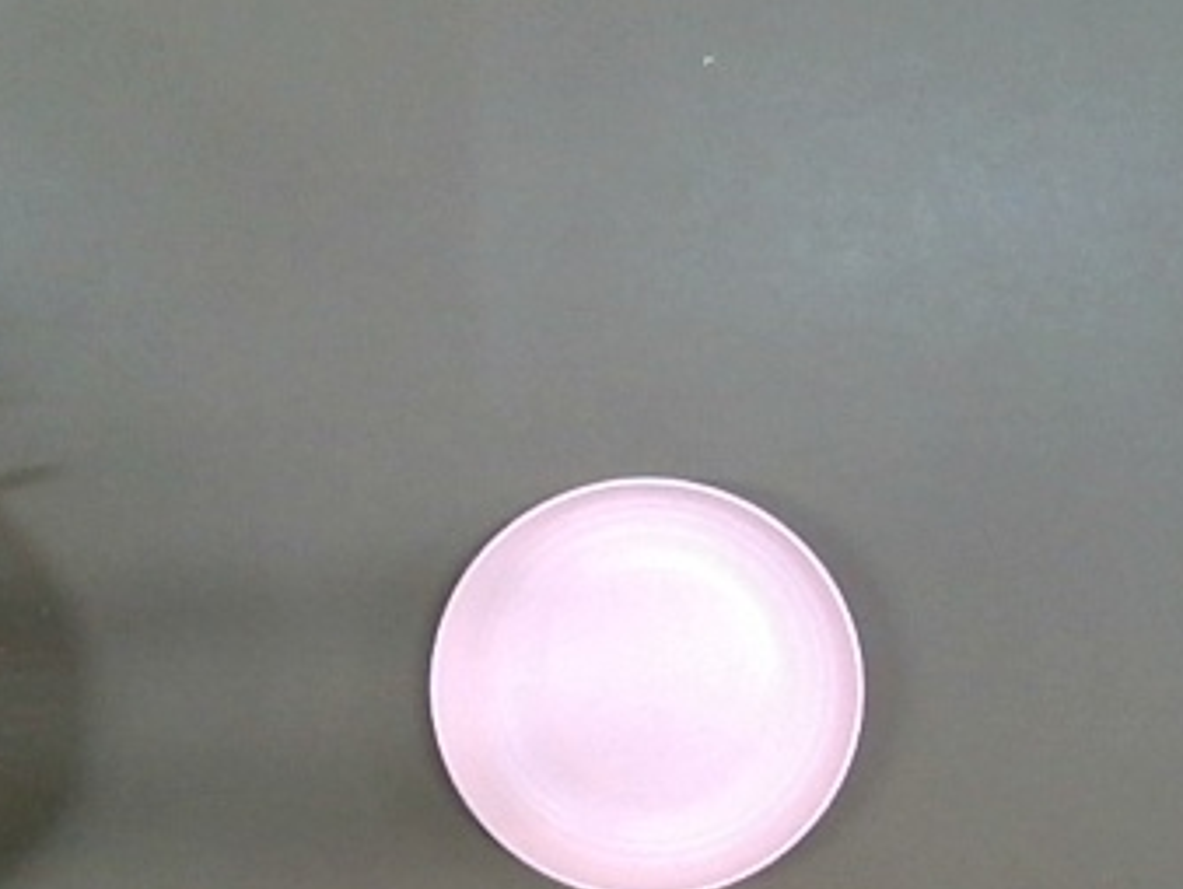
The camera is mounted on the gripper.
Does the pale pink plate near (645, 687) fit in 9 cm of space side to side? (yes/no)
no
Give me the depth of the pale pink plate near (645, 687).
63.2 cm
